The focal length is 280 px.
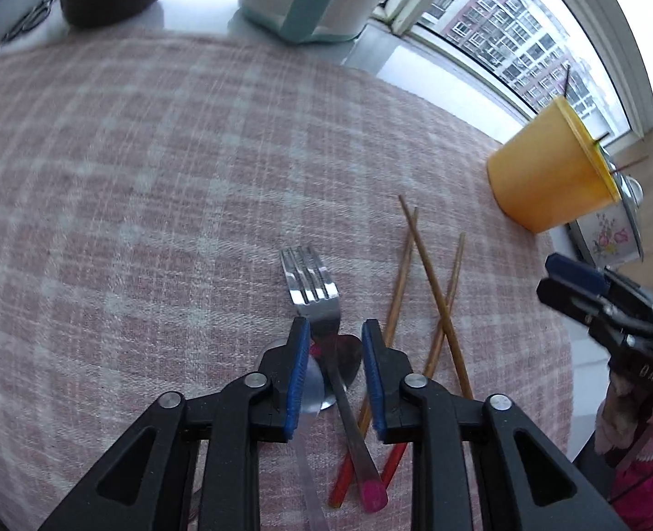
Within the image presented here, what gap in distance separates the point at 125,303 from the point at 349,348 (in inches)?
4.91

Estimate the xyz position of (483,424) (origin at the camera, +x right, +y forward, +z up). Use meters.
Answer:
(0.044, 0.062, -0.046)

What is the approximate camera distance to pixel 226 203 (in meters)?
0.16

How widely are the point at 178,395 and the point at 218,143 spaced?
0.16m

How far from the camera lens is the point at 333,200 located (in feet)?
0.62

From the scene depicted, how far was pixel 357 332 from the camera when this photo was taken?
0.17 m

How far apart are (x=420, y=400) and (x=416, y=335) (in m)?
0.12

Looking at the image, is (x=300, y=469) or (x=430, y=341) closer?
(x=300, y=469)

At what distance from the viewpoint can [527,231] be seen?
0.30 meters

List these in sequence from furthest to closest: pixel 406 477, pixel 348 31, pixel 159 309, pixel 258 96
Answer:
pixel 348 31 → pixel 258 96 → pixel 406 477 → pixel 159 309

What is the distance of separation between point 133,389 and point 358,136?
240 mm

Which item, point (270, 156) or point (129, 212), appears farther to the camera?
point (270, 156)

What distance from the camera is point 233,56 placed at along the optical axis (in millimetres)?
196

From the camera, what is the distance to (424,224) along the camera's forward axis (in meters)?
0.22

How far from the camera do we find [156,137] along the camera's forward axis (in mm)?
150

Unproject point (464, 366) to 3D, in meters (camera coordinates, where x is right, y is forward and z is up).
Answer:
(0.103, 0.185, -0.076)

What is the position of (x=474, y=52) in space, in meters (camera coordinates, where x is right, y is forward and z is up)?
(0.313, 0.413, 0.452)

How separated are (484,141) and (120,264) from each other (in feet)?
1.40

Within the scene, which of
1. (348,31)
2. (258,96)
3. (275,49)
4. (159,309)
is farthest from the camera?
(348,31)

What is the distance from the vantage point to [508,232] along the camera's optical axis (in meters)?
0.28

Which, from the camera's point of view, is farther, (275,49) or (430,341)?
(275,49)

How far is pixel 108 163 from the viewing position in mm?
133

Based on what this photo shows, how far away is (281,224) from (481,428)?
0.15m
